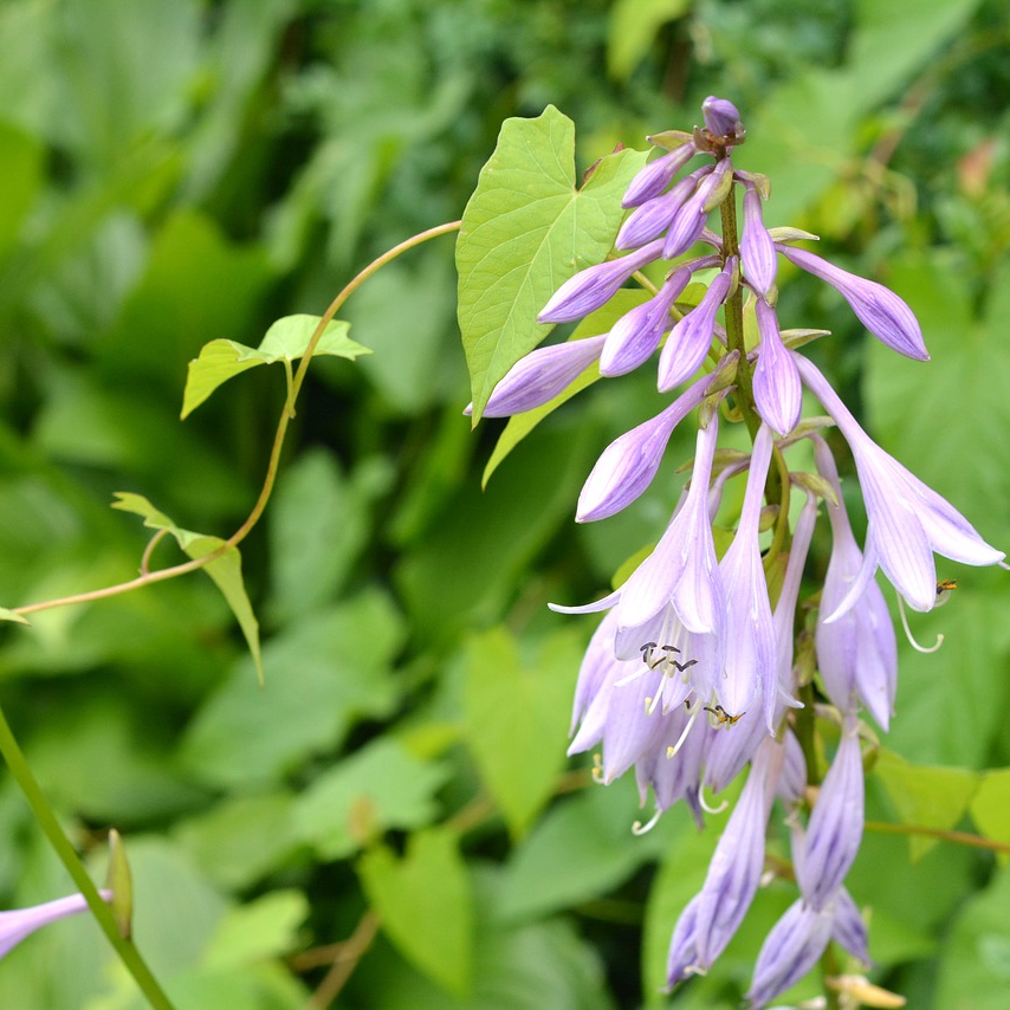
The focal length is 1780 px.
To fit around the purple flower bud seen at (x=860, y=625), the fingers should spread 1.3 centimetres.
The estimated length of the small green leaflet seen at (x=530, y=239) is 5.1 centimetres.
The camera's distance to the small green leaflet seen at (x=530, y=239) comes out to 29.4 centimetres.
